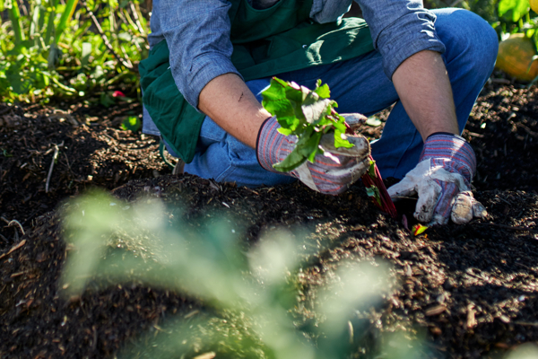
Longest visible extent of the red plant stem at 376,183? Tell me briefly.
Looks like 0.23 m.
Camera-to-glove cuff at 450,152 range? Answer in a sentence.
It's about 0.99 m away.
